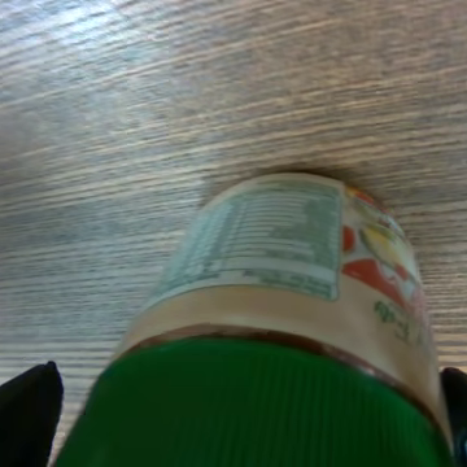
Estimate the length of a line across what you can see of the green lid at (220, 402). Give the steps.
Actual span ~ 4.8 cm
Edges: (87, 402), (407, 402)
Apparent span = 407 - 87 = 320 px
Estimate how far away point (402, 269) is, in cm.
9.1
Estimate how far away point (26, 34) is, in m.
0.11
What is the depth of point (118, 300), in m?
0.15
